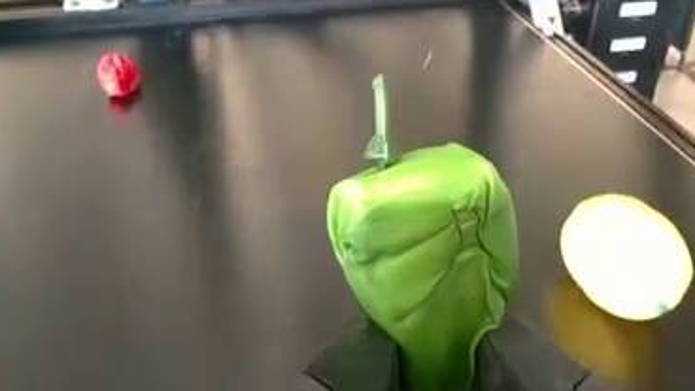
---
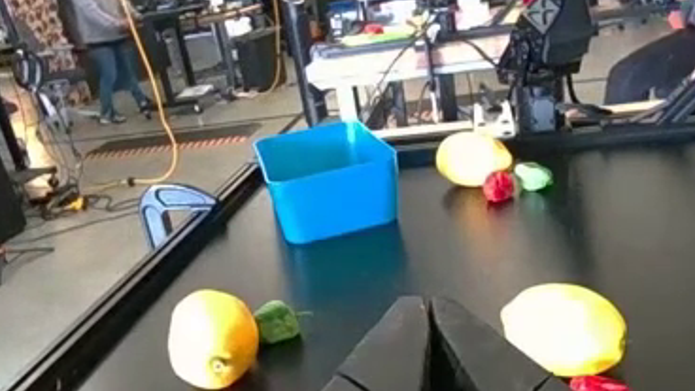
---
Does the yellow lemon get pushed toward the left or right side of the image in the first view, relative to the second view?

Right

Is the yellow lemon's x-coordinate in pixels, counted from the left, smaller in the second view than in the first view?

Yes

